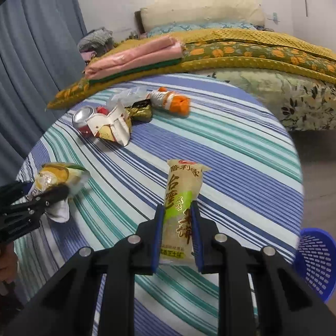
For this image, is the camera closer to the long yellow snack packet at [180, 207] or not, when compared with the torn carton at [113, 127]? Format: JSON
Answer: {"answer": true}
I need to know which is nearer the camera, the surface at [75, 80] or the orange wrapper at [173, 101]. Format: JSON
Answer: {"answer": "orange wrapper at [173, 101]"}
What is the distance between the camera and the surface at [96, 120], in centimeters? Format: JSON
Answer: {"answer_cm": 25.5}
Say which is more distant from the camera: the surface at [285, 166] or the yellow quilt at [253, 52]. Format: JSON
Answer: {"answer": "yellow quilt at [253, 52]"}
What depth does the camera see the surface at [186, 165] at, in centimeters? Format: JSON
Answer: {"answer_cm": 13.4}
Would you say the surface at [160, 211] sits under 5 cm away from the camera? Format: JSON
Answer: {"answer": false}
